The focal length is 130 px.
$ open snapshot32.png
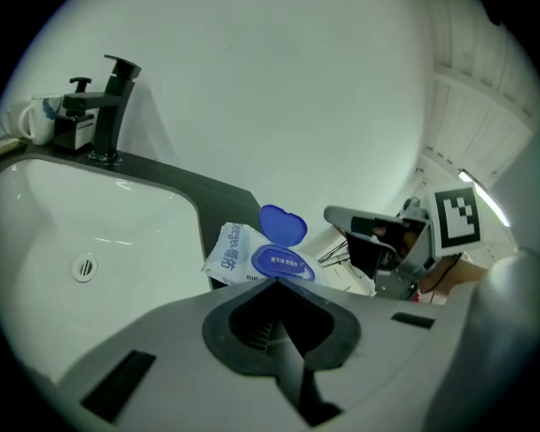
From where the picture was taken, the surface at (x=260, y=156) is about 14.5 inches away.
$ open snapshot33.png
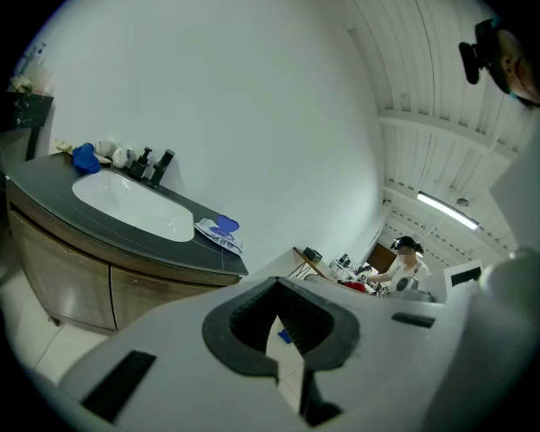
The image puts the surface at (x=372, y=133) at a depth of 48.2 inches.
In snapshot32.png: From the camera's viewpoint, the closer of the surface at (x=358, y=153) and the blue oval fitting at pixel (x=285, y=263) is the blue oval fitting at pixel (x=285, y=263).
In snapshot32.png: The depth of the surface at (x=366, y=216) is 5.0 inches.
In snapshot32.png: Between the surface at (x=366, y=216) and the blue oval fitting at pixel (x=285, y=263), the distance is 5.2 inches.
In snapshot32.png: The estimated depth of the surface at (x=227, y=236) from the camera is 7.0 inches.
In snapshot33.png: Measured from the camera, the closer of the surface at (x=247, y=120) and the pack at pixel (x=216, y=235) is the pack at pixel (x=216, y=235).
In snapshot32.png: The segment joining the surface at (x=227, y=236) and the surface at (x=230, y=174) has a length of 9.6 inches.
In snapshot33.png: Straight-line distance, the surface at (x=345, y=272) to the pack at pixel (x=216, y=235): 109.6 inches.
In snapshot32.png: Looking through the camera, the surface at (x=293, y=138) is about 14.7 inches away.
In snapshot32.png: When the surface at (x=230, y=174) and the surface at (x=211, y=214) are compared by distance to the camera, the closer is the surface at (x=211, y=214).
